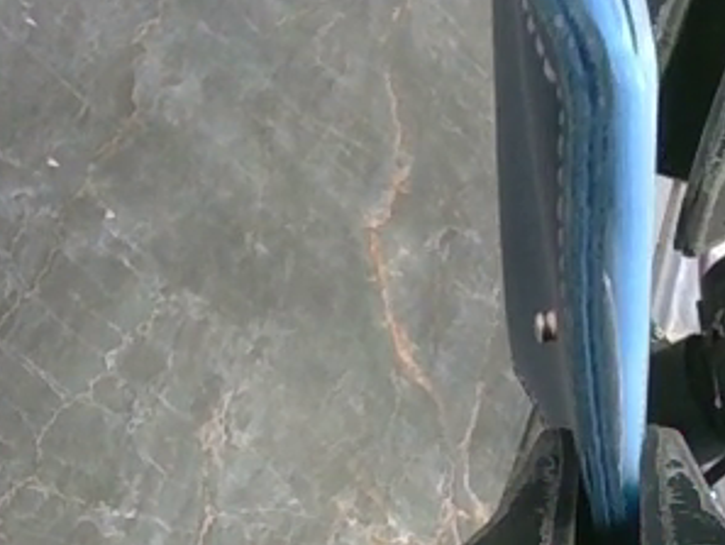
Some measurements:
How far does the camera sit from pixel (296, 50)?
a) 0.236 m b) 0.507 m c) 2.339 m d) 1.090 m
b)
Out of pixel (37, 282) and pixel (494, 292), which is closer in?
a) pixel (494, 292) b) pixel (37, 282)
b)
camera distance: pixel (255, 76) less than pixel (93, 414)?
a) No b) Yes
a)
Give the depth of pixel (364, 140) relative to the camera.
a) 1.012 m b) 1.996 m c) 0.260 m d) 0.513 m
d)
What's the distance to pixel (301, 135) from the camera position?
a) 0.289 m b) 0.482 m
b)
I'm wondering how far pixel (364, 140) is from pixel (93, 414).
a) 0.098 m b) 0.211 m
b)
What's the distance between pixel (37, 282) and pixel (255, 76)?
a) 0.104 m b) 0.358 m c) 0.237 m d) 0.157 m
d)
